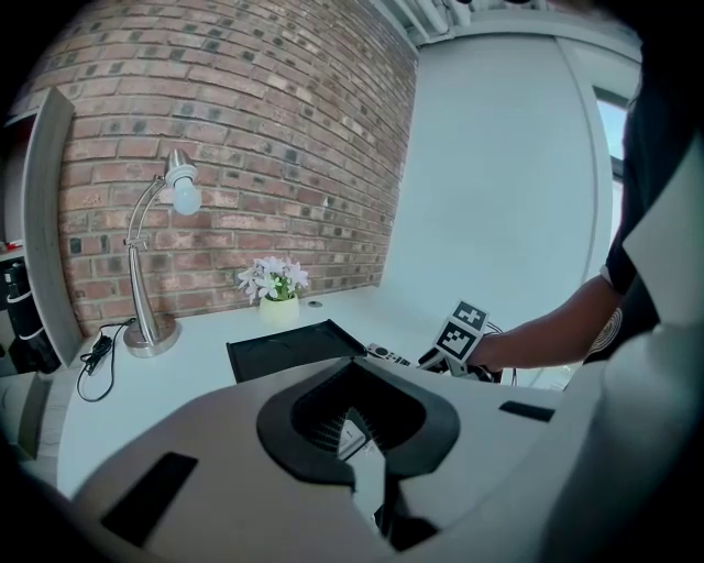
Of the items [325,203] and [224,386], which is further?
[325,203]

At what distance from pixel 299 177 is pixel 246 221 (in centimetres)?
23.3

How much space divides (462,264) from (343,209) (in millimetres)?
652

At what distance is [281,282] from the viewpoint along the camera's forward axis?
42.3cm

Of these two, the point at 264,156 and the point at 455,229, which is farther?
the point at 455,229

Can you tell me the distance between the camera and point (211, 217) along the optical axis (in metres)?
0.366

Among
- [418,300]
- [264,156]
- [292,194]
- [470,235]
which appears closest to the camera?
[264,156]

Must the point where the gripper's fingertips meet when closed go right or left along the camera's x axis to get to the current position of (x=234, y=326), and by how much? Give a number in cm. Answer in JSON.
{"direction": "left", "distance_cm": 34.1}

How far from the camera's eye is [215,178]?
1.100 feet

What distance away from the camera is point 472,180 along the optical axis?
0.668m

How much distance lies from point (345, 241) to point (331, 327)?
1.536ft

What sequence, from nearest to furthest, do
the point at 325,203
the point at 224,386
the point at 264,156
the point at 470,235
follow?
the point at 224,386 < the point at 264,156 < the point at 325,203 < the point at 470,235

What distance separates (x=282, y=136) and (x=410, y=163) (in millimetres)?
796

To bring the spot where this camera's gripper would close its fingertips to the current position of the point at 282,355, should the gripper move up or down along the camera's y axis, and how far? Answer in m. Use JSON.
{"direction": "down", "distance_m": 0.088}

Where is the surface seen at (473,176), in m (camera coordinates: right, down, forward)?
(0.640, -0.531, 0.660)

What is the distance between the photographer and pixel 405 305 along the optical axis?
0.838m

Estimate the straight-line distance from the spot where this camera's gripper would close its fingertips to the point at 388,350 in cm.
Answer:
40.3

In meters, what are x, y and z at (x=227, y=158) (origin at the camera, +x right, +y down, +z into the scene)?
(-0.335, -0.331, 0.335)

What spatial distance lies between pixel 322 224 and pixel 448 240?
65.3 cm

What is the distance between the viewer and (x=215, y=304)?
0.441 m

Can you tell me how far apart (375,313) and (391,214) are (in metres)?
0.615

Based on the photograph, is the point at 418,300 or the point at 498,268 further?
the point at 418,300

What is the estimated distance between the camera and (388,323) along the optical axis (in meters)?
0.621

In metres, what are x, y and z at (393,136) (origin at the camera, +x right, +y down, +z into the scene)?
(0.243, -0.791, 0.742)

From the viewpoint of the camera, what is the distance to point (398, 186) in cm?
92.0

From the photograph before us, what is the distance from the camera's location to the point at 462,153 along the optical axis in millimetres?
669

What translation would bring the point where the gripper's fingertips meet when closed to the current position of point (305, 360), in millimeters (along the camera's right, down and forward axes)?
(-89, 96, 173)
